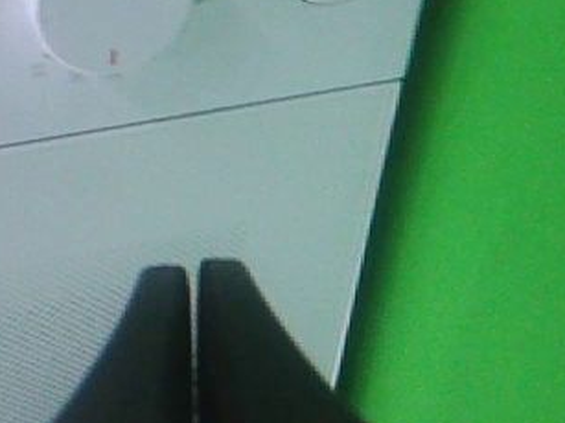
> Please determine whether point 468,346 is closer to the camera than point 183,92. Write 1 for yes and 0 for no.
0
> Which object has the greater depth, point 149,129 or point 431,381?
point 431,381
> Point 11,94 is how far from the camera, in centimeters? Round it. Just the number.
21
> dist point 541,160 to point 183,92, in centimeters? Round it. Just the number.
9
